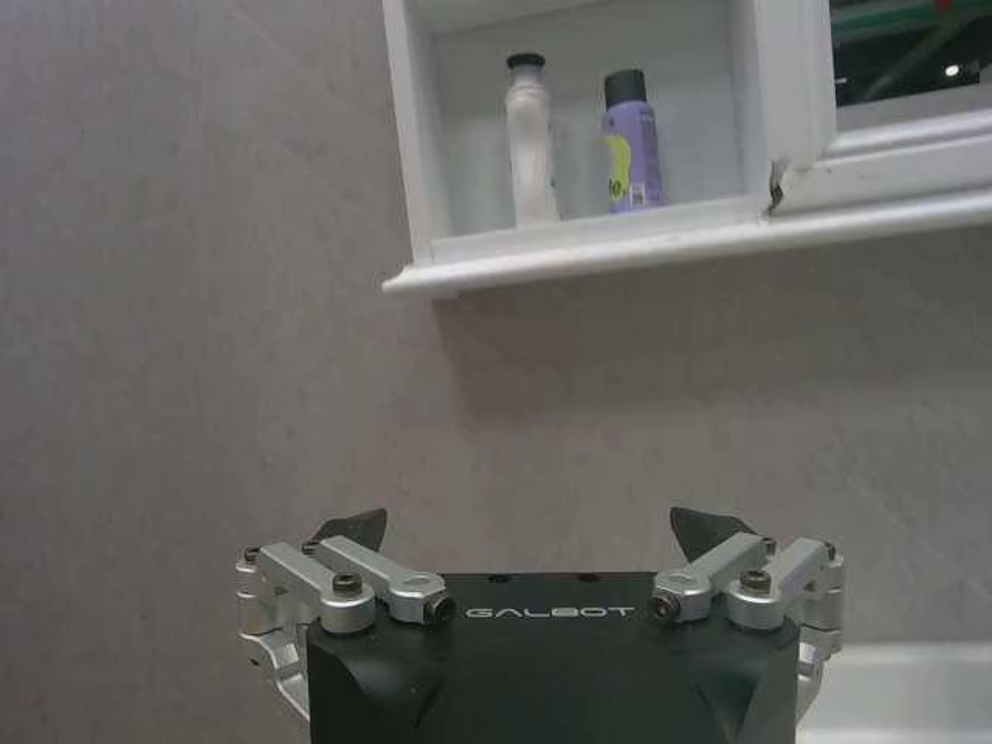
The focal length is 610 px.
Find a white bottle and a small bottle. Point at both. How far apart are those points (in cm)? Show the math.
White bottle: at (529, 101), depth: about 49.2 cm
Small bottle: at (628, 123), depth: about 48.4 cm
Difference in the image plane: about 8.2 cm
Depth difference = 49.2 - 48.4 = 0.8 cm
Total distance = sqrt(difference in the image plane^2 + depth difference^2) = sqrt(8.2^2 + 0.8^2) = 8.2 cm
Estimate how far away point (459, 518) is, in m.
0.61
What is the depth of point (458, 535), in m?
0.61
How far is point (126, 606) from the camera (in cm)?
69.6
